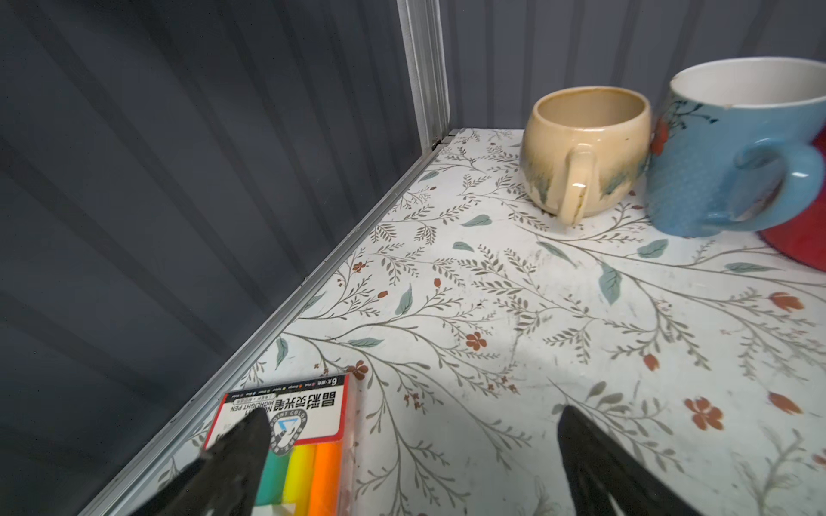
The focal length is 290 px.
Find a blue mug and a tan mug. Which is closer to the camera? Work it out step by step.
Blue mug: pixel (741, 121), depth ≈ 17.6 cm
Tan mug: pixel (586, 136), depth ≈ 21.8 cm
Compare the depths: 17.6 < 21.8
Closer: blue mug
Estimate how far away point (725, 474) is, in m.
0.14
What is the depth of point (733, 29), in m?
0.31
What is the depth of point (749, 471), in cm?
13.9
